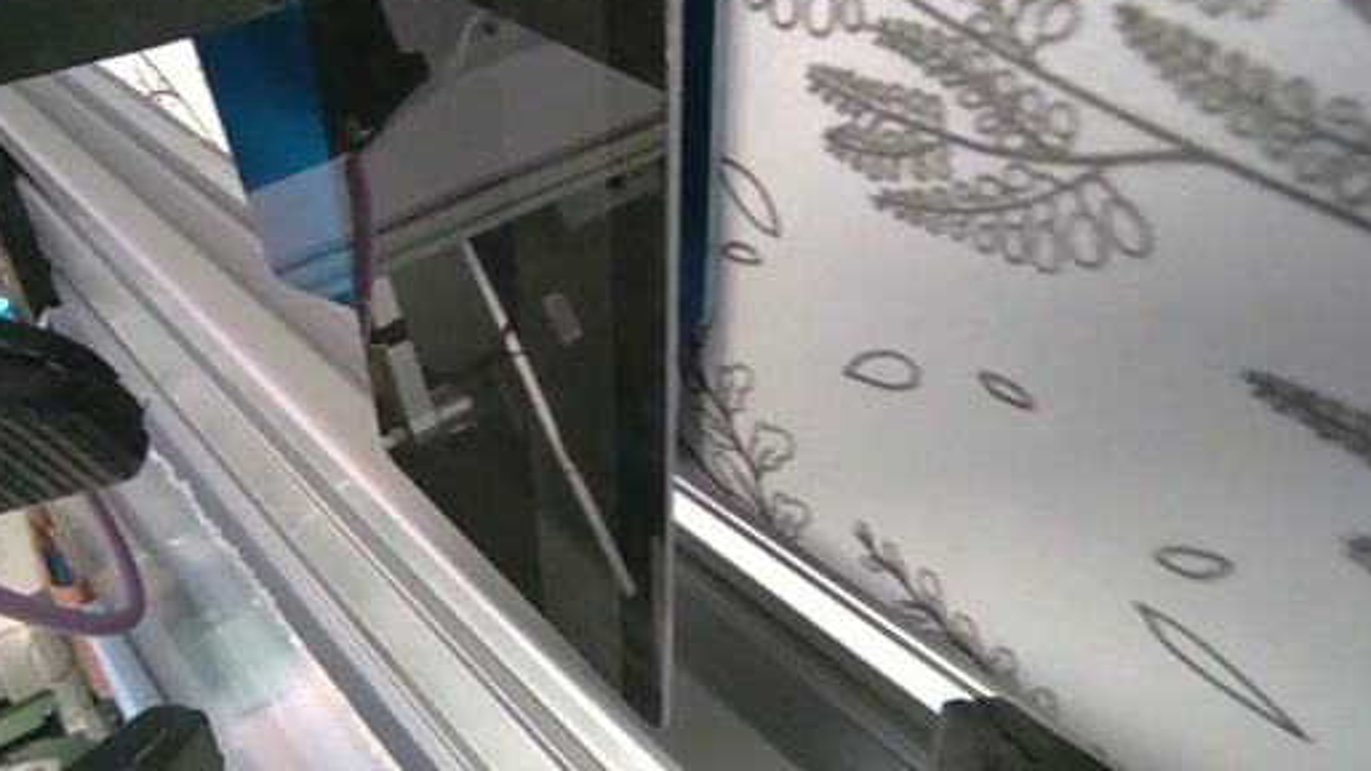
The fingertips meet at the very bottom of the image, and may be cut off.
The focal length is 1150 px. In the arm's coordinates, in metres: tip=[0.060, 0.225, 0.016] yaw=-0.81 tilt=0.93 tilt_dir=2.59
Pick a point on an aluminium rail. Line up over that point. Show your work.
Aluminium rail: at (313, 505)
Where the gripper would land: (763, 645)
Gap right in the image ~ -0.089 m
Gap up in the image ~ -0.046 m, after correcting for the viewing angle (in raw pixels, the point is above the landing spot)
Image right, in the arm's axes = (cos(yaw), sin(yaw)) = (cos(-0.81), sin(-0.81)) = (0.689, -0.724)
Image up, in the arm's axes = (-sin(yaw), cos(yaw)) = (0.724, 0.689)
Move = gap right * image right + gap up * image up = -0.089 * (0.689, -0.724) + (-0.046) * (0.724, 0.689) = (-0.095, 0.033) m
New position = tip + move = (0.060, 0.225) + (-0.095, 0.033) = (-0.035, 0.258) m
Distance to move = sqrt((-0.095)**2 + 0.033**2) = 0.101 m
Lined up already (within 0.02 m)? 0.101 >= 0.02, so no
